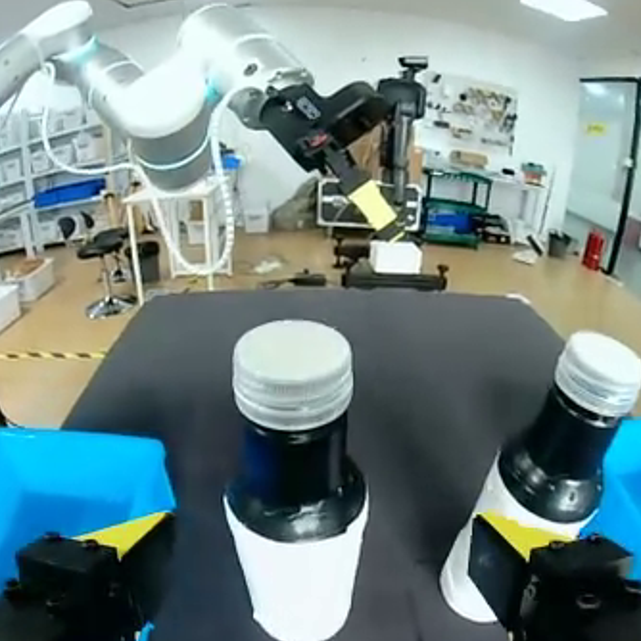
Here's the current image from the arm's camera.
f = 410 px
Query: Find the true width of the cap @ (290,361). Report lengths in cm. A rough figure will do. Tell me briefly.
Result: The width across the cap @ (290,361) works out to 4 cm.
